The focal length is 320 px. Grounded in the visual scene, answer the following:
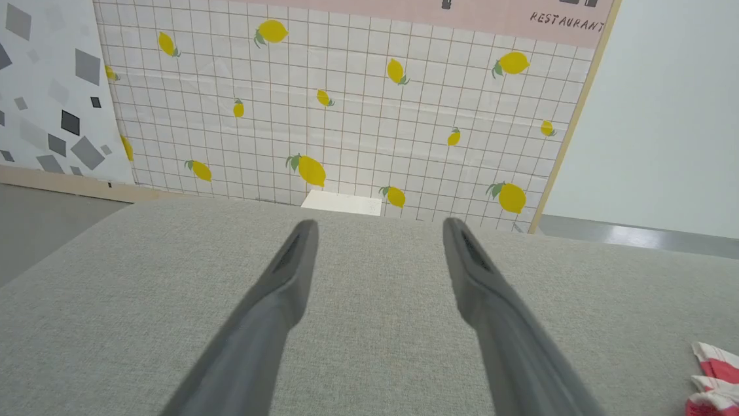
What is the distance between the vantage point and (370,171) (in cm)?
90.7

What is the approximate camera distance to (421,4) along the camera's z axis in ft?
2.335

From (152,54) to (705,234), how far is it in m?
1.892

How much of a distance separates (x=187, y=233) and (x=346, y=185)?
1.978 feet

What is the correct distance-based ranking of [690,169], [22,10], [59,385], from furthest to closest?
[690,169] > [22,10] > [59,385]

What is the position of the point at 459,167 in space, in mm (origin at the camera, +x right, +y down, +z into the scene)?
(249, -114, 881)

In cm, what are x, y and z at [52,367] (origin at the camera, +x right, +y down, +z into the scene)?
(-21.5, 10.8, 20.2)

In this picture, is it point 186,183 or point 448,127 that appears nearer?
point 448,127

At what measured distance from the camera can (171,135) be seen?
900 millimetres

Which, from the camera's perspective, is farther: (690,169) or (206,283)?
(690,169)

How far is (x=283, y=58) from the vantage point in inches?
30.78

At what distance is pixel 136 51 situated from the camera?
0.793 m

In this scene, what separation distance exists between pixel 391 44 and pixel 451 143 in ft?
0.949

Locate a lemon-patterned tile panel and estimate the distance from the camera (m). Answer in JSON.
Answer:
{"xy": [343, 113], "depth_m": 0.835}

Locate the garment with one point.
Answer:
(736,395)

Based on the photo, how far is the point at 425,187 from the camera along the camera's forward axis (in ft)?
3.008

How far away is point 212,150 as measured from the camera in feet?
2.996

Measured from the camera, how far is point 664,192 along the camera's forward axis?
1.061 m

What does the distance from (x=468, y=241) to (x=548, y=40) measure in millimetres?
842
